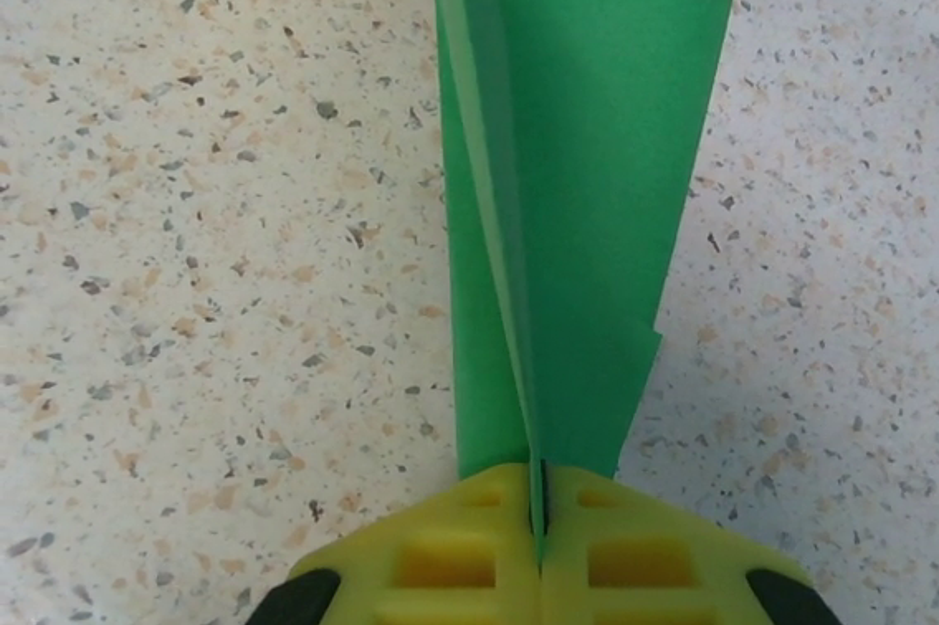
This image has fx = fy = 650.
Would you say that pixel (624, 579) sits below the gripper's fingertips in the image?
yes
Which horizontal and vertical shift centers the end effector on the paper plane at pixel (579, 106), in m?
right by 0.008 meters, up by 0.043 meters
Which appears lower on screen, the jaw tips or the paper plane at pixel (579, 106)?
the jaw tips
